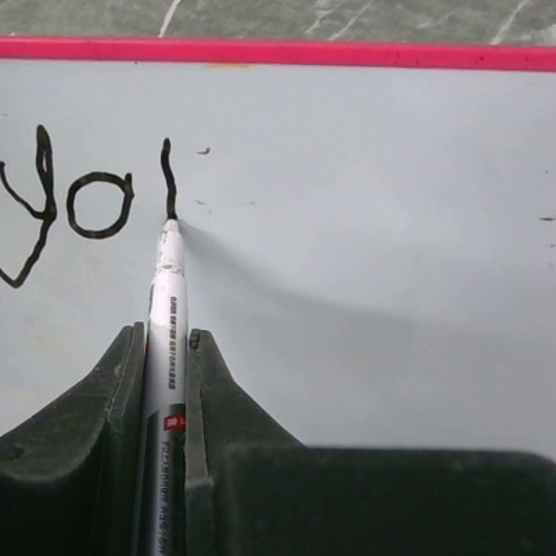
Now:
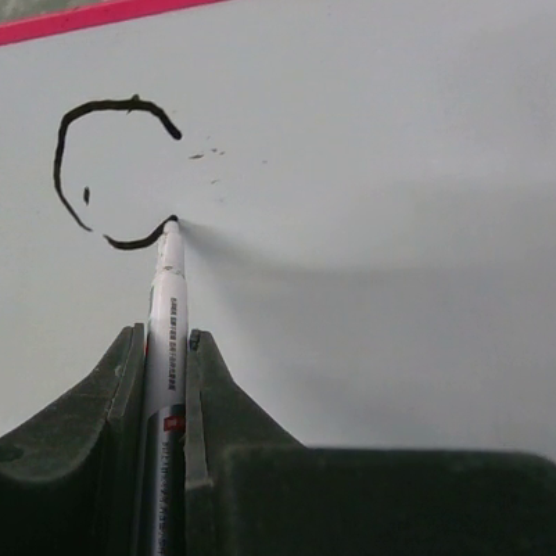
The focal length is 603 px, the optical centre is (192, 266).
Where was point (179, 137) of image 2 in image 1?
moved
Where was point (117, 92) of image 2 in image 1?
moved
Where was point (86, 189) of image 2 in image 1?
moved
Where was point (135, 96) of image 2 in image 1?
moved
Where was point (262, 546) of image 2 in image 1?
on the gripper
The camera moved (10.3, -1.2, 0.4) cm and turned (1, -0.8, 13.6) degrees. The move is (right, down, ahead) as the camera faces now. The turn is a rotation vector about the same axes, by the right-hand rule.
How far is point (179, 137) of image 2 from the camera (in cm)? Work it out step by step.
Match in image 1: it moved, so can't triangulate
Depth ≈ 18.8 cm
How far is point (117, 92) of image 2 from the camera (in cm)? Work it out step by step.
Match in image 1: it moved, so can't triangulate
Depth ≈ 18.4 cm
